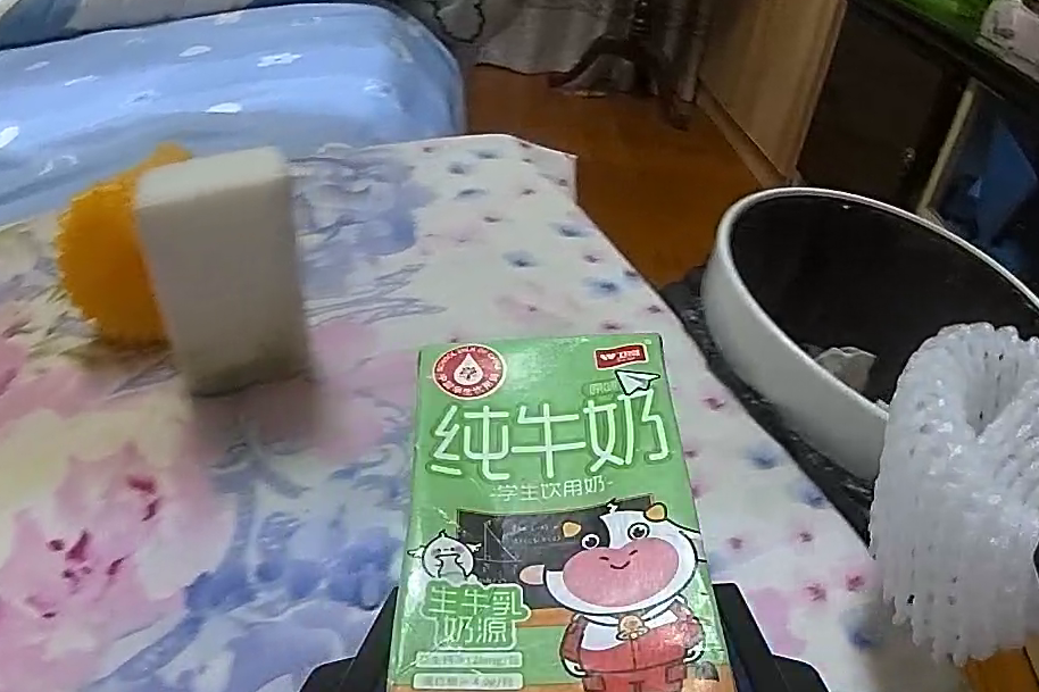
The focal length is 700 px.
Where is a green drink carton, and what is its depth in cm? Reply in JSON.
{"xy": [557, 650], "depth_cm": 8.8}
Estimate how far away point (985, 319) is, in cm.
34.3
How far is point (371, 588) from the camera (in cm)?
18.9
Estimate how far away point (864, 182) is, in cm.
126.6
